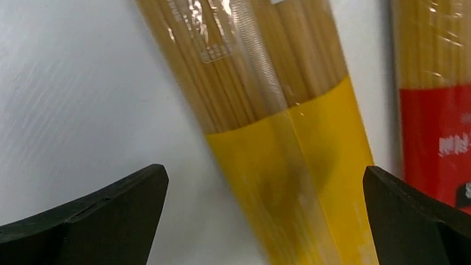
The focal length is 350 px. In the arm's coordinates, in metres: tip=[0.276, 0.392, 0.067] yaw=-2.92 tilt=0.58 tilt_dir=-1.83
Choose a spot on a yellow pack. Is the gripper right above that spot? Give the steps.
Yellow pack: at (278, 96)
Spot straight below the gripper: (253, 154)
Offset right in the picture ~ 0.011 m
Offset up in the picture ~ 0.028 m
Picture right, in the arm's axes = (cos(yaw), sin(yaw)) = (cos(-2.92), sin(-2.92)) = (-0.976, -0.220)
Picture up, in the arm's axes = (-sin(yaw), cos(yaw)) = (0.220, -0.976)
Move = offset right * picture right + offset up * picture up = 0.011 * (-0.976, -0.220) + 0.028 * (0.220, -0.976) = (-0.005, -0.030) m
New position = tip + move = (0.276, 0.392) + (-0.005, -0.030) = (0.271, 0.362) m
Distance to move = sqrt((-0.005)**2 + (-0.030)**2) = 0.030 m
Lined up (within 0.02 m)? 0.030 >= 0.02, so no
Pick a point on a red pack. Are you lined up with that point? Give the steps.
Red pack: at (464, 69)
Spot straight below the gripper: (253, 154)
Offset right in the picture ~ 0.113 m
Offset up in the picture ~ 0.036 m
Picture right, in the arm's axes = (cos(yaw), sin(yaw)) = (cos(-2.92), sin(-2.92)) = (-0.976, -0.220)
Picture up, in the arm's axes = (-sin(yaw), cos(yaw)) = (0.220, -0.976)
Move = offset right * picture right + offset up * picture up = 0.113 * (-0.976, -0.220) + 0.036 * (0.220, -0.976) = (-0.102, -0.060) m
New position = tip + move = (0.276, 0.392) + (-0.102, -0.060) = (0.174, 0.332) m
Distance to move = sqrt((-0.102)**2 + (-0.060)**2) = 0.118 m
Lined up (within 0.02 m)? 0.118 >= 0.02, so no
